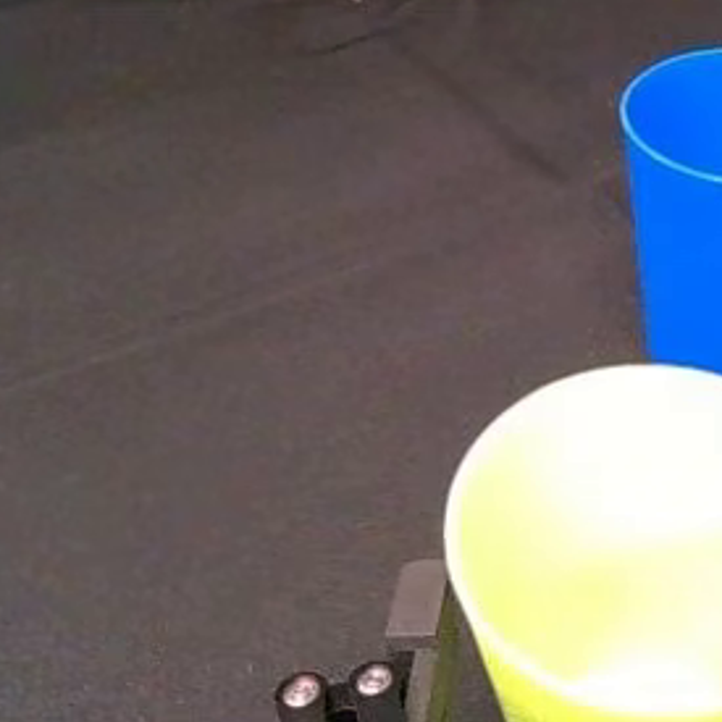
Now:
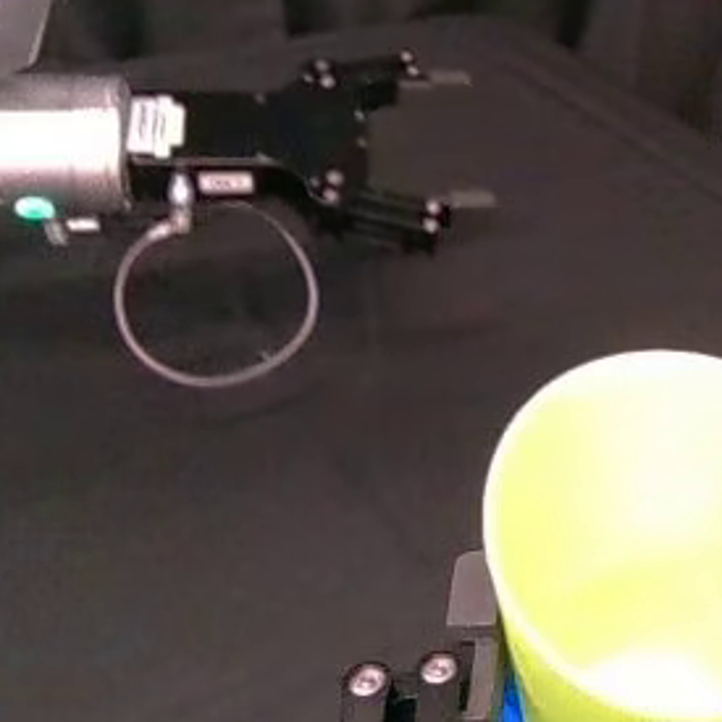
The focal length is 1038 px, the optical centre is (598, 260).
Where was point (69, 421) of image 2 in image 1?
[159, 54]
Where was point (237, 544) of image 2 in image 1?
[340, 147]
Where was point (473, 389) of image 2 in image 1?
[578, 25]
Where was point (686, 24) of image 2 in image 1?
out of view
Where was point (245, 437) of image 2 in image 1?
[341, 64]
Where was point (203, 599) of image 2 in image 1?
[309, 189]
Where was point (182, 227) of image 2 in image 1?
out of view
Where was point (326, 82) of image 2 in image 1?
out of view
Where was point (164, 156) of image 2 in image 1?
out of view
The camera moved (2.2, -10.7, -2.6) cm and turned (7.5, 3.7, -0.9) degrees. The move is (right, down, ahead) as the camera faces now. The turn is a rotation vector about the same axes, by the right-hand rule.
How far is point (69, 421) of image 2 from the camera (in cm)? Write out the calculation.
In image 1: (159, 54)
Lens distortion: small
Without the rotation = (159, 54) rotated by (-7.5, -3.7, 0.9) degrees = (89, 181)
Disparity in y = 181 - 421 = -240 px
Pixels from centre = 181 - 260 = -79 px
Depth = (focal length × move down - pixels from centre × move ahead) / disparity = (1038 × (-10.7) - (-79) × (-2.6)) / (-240) = (-11106.6 - 205.4) / (-240) = -11312 / (-240) = 47.1 cm
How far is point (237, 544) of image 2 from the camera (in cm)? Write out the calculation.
In image 1: (340, 147)
Lens distortion: small
Without the rotation = (340, 147) rotated by (-7.5, -3.7, 0.9) degrees = (270, 278)
Disparity in y = 278 - 544 = -266 px
Pixels from centre = 278 - 260 = 18 px
Depth = (focal length × move down - pixels from centre × move ahead) / disparity = (1038 × (-10.7) - 18 × (-2.6)) / (-266) = (-11106.6 - (-46.8)) / (-266) = -11059.8 / (-266) = 41.6 cm
